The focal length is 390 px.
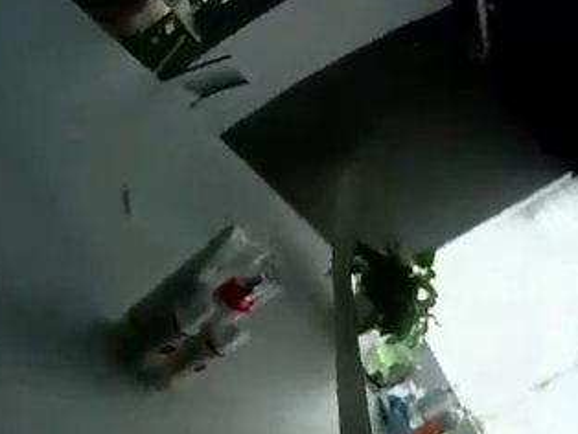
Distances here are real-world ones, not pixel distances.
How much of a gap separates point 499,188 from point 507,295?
824mm

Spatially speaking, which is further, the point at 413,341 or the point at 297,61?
the point at 297,61

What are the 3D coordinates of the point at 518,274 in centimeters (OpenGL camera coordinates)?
(157.1, -34.9, -234.2)

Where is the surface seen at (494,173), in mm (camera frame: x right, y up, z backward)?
(1527, 391, -2682)

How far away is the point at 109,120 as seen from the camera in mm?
628

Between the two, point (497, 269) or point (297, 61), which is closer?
point (497, 269)

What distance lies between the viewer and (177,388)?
15.53 inches

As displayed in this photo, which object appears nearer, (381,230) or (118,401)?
(118,401)

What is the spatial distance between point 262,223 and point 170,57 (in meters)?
2.118

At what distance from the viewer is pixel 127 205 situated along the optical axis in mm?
540

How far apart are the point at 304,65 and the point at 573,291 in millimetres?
2580

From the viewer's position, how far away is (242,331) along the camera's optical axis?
0.371 m

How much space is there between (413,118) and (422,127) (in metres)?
0.129

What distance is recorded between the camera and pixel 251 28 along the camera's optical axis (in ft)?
8.313

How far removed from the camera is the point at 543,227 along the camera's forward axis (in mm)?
2392

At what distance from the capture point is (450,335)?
7.829 ft

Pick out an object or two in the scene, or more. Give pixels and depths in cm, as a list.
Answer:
- potted plant (396, 295): 117.9 cm

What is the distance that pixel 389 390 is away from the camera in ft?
3.732
